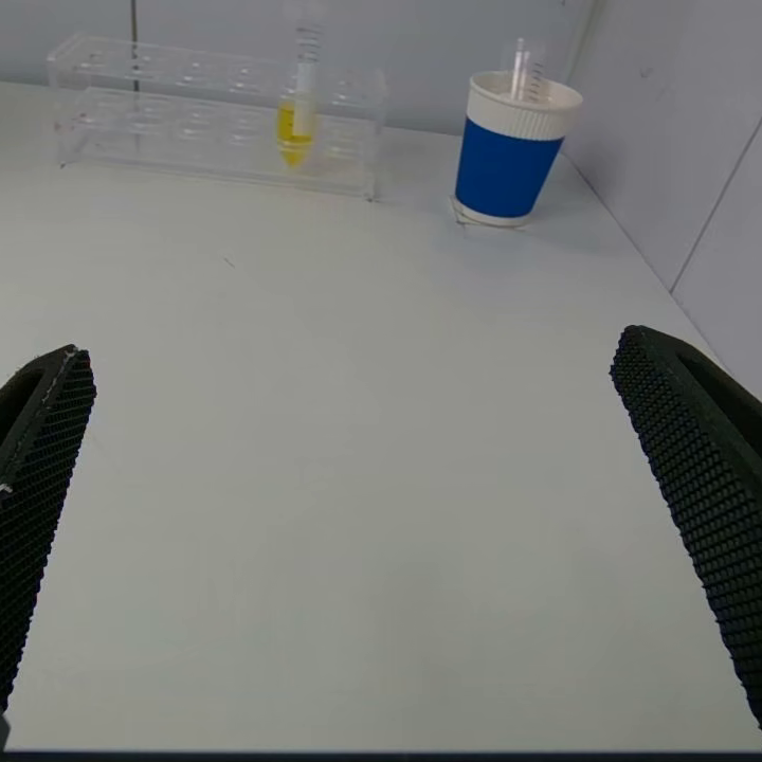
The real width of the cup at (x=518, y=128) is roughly 6 cm.
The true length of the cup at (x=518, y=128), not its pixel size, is 9 cm.
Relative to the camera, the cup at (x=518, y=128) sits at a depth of 46 cm.
